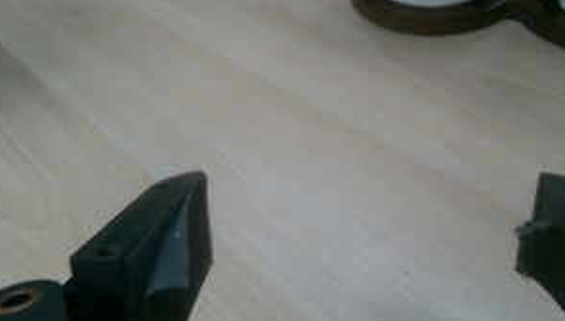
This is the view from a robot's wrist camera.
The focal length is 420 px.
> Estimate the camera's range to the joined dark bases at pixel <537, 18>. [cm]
21.2 cm.
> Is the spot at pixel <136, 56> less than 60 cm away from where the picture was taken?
Yep.
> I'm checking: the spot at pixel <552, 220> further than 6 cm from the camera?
Yep.
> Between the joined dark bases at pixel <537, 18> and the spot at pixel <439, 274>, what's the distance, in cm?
16.0 cm.
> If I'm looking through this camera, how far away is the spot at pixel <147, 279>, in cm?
7.1 cm.
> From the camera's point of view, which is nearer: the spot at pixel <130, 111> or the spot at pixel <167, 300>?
The spot at pixel <167, 300>.
